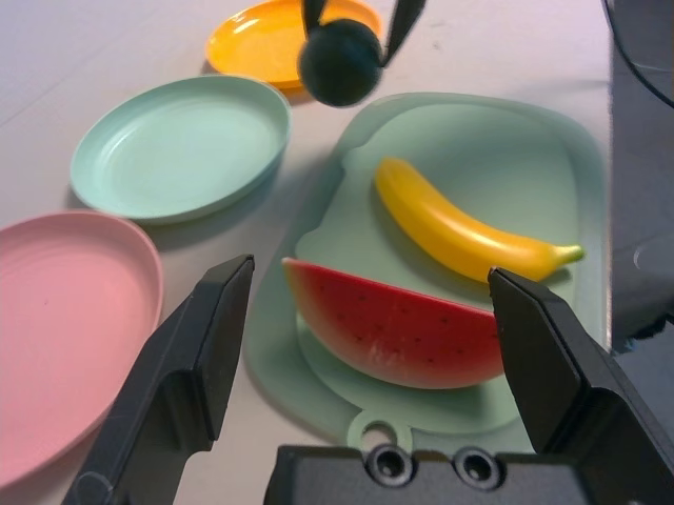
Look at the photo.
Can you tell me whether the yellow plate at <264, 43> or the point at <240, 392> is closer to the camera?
point at <240, 392>
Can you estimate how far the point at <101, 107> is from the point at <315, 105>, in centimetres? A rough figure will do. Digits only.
23
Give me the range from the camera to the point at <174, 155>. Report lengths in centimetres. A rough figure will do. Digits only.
37
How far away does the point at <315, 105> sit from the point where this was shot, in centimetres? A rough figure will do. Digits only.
40
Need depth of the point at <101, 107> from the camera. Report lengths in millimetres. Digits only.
440
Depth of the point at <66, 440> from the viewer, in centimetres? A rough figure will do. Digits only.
22
